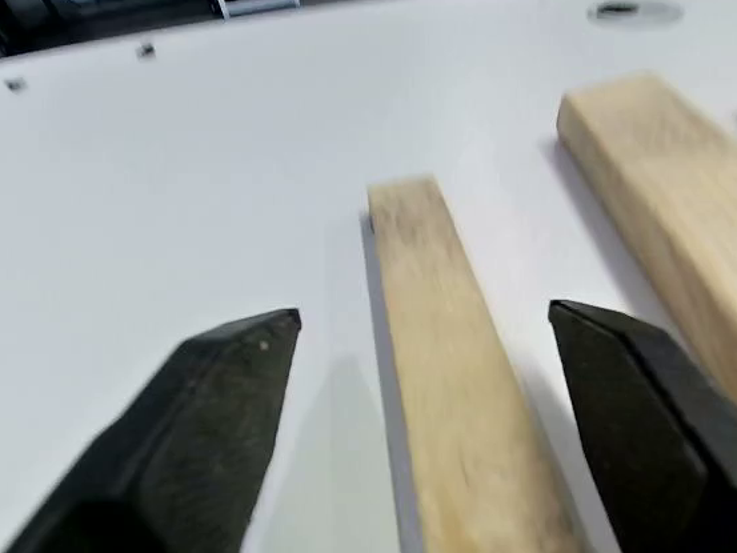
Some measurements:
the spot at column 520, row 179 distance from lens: 6.6 inches
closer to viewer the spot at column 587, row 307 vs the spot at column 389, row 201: the spot at column 587, row 307
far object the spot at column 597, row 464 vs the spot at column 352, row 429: the spot at column 352, row 429
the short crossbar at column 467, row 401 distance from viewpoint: 3.6 inches
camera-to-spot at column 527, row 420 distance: 3.4 inches
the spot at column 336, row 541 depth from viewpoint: 3.5 inches
